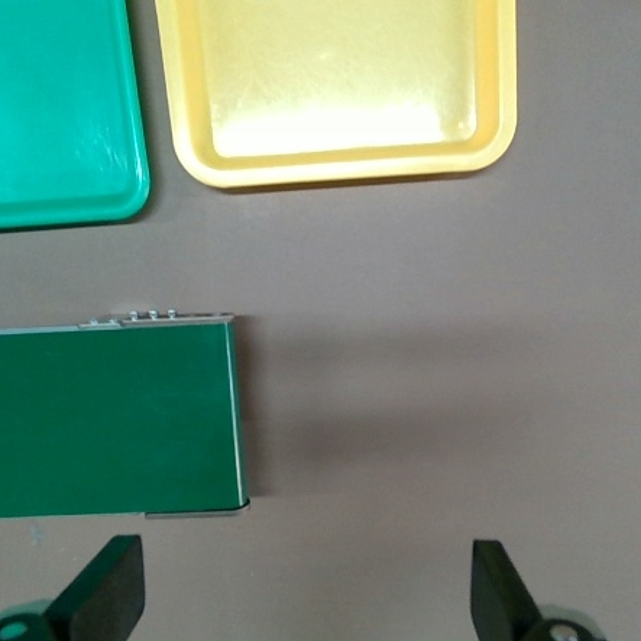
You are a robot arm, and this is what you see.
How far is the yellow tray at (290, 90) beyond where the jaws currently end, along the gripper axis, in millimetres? 310 millimetres.
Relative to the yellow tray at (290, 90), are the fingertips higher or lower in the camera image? Lower.
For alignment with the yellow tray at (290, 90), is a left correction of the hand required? Yes.
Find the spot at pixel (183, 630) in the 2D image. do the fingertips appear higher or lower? Higher.
